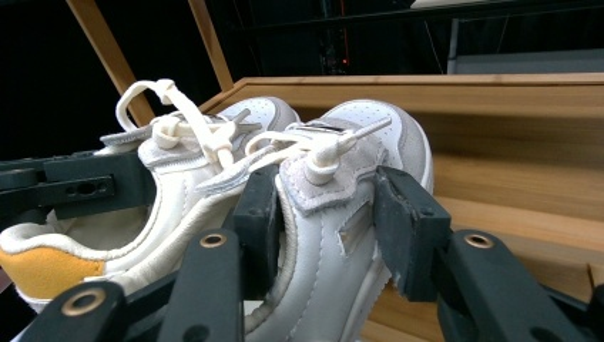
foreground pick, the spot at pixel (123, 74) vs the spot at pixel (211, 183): The spot at pixel (211, 183).
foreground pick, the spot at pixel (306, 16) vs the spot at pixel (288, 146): The spot at pixel (288, 146).
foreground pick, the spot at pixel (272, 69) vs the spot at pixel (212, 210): The spot at pixel (212, 210).
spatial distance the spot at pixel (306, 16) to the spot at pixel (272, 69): 32.0 cm.
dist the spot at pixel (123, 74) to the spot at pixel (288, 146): 27.1 cm.
